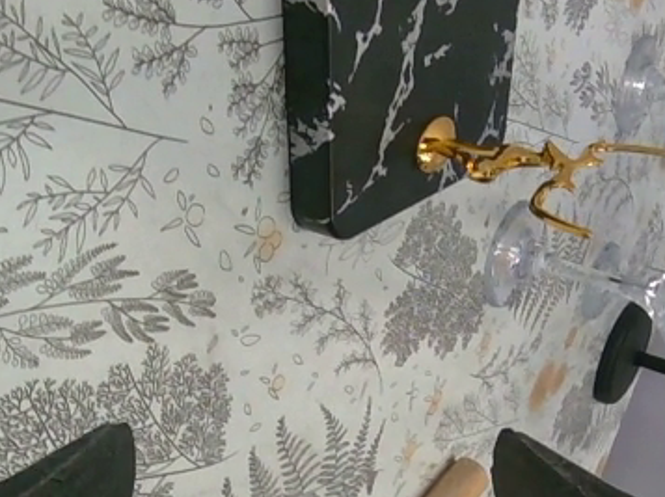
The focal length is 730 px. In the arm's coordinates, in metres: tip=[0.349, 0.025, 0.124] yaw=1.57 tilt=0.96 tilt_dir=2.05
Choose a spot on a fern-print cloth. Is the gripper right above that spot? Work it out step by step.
Fern-print cloth: pixel (19, 239)
Going straight down, the gripper lands at: (22, 310)
Gap right in the image ≈ 0.003 m
Gap up in the image ≈ 0.021 m
Image right, in the arm's axes = (cos(yaw), sin(yaw)) = (cos(1.57), sin(1.57)) = (0.001, 1.000)
Image up, in the arm's axes = (-sin(yaw), cos(yaw)) = (-1.000, 0.001)
Move = gap right * image right + gap up * image up = 0.003 * (0.001, 1.000) + 0.021 * (-1.000, 0.001) = (-0.021, 0.003) m
New position = tip + move = (0.349, 0.025) + (-0.021, 0.003) = (0.328, 0.028) m
Distance to move = sqrt((-0.021)^2 + 0.003^2) = 0.021 m
Lined up (within 0.02 m)? 0.021 >= 0.02, so no
